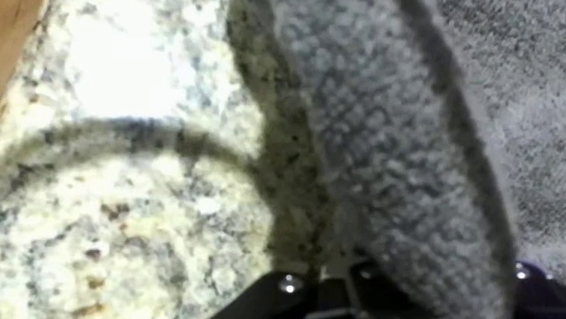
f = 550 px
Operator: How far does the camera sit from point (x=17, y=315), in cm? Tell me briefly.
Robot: Seen from the camera, point (x=17, y=315) lies at a depth of 15.0 cm.
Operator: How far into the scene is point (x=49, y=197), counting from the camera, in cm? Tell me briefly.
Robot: The camera sees point (x=49, y=197) at a depth of 16.3 cm.
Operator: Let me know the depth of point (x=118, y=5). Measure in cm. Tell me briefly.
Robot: Measured from the camera, point (x=118, y=5) is 18.9 cm away.
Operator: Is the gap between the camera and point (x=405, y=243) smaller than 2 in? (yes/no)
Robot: No.
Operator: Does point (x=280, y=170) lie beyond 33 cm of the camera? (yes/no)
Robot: No.
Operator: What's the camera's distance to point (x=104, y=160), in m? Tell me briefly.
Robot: Point (x=104, y=160) appears at a camera distance of 0.170 m.
